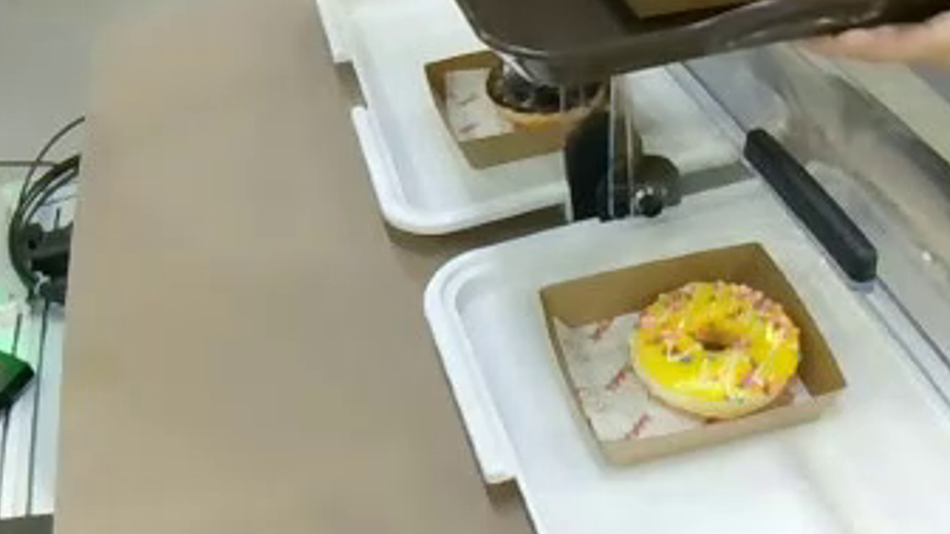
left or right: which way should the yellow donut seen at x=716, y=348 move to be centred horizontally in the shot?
Left.
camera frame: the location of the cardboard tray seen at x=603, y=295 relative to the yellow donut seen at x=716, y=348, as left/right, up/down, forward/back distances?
Left: 2.3 inches, then up: 1.2 inches, then forward: 2.0 inches.
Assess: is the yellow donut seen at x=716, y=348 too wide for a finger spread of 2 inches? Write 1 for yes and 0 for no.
1
